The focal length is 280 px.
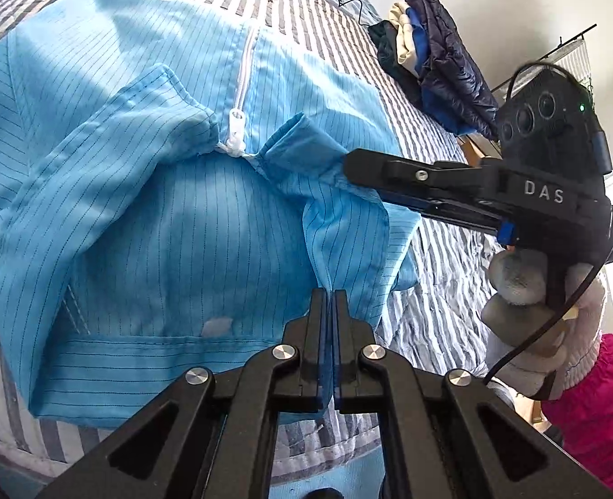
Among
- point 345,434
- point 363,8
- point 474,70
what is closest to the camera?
point 345,434

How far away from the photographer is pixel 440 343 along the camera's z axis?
0.811ft

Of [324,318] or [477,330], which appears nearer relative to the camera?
[324,318]

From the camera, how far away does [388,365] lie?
0.242ft

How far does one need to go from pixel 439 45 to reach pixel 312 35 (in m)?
0.225

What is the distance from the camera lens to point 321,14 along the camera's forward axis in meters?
0.398

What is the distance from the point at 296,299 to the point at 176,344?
0.226ft

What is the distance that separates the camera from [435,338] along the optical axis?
0.808 feet

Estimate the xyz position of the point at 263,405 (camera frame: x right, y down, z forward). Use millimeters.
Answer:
(-11, 39, 60)

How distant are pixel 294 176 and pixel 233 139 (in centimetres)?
4.1

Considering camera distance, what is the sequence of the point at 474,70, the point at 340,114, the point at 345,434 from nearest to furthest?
the point at 345,434 → the point at 340,114 → the point at 474,70

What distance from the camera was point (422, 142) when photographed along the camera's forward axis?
383 mm

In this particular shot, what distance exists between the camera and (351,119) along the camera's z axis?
20.0cm

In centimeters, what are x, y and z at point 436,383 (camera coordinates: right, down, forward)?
(3.8, 4.1, 6.9)

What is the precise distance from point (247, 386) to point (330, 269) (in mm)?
81

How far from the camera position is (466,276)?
32.4 centimetres

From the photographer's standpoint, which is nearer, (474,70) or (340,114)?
(340,114)

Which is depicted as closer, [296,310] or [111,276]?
[111,276]

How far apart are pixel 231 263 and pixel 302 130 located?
0.074m

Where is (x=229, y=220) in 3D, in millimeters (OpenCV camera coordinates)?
(-37, -14, 130)

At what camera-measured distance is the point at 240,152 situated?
5.58 inches

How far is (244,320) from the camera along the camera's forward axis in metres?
0.136

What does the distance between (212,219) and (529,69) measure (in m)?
2.299
